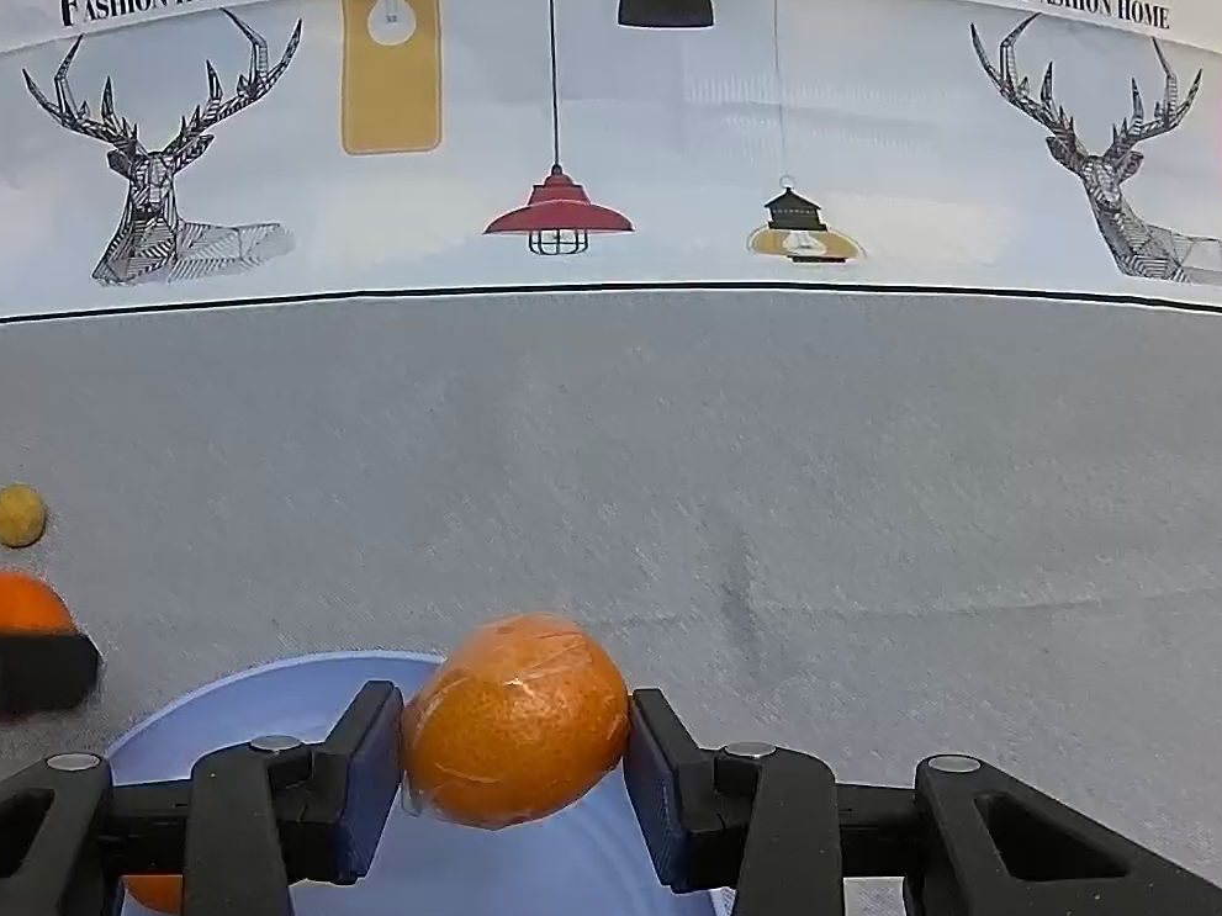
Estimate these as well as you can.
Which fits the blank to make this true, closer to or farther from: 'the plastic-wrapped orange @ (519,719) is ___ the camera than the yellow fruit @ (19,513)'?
closer to
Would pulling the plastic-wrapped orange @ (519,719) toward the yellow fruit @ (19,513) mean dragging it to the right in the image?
no
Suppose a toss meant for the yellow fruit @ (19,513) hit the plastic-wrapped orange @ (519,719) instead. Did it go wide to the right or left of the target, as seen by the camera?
right
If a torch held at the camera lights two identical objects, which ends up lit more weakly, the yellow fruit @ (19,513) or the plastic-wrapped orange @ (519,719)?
the yellow fruit
